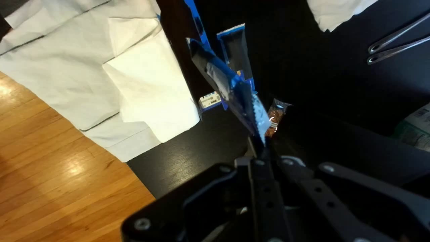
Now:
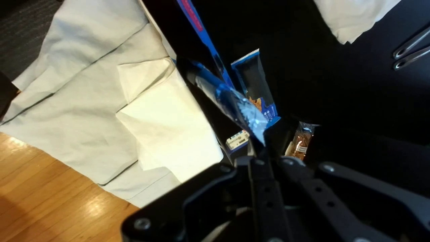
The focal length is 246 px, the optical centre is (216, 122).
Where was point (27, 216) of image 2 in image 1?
[5, 164]
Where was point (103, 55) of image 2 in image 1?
[95, 6]
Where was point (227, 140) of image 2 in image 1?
[200, 99]
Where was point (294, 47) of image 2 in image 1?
[278, 27]
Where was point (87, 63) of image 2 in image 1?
[79, 10]
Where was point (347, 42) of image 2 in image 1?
[327, 30]
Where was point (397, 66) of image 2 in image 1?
[370, 60]
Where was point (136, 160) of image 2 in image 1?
[118, 111]
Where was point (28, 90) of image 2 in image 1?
[20, 28]
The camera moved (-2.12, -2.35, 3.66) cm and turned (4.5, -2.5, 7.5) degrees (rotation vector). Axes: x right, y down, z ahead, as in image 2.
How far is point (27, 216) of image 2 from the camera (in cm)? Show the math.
In image 1: (5, 164)
Lens distortion: small
Corrected for the turn = (5, 164) rotated by (-4.5, 2.5, -7.5) degrees = (27, 209)
Parallax in y = 209 - 216 = -7 px, too small to triangulate
Depth: about 122.0 cm
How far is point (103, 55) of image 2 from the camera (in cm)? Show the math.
In image 1: (95, 6)
Lens distortion: small
Corrected for the turn = (95, 6) rotated by (-4.5, 2.5, -7.5) degrees = (99, 46)
Parallax in y = 46 - 55 = -9 px, too small to triangulate
Depth: about 32.8 cm
